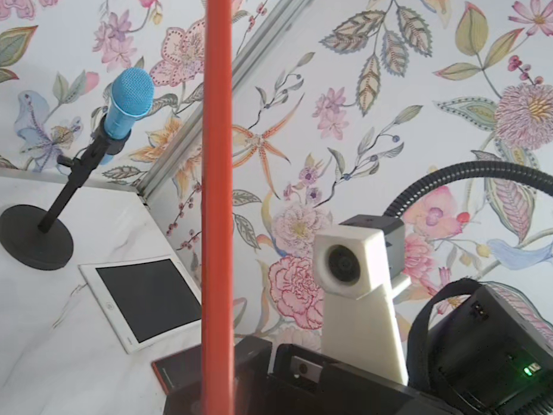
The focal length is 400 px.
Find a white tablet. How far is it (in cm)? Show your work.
Pixel: (146, 293)
Endpoints: (132, 261), (162, 338)
Size in the image = √((162 - 132)² + (338 - 261)²) = 83 px
Real size ≈ 14.6 cm
Depth = focal length × real size / size in the image = 400 × 14.6 / 83 = 70.4 cm
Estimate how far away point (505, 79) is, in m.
0.65
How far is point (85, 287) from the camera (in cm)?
61.3
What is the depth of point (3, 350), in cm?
45.6
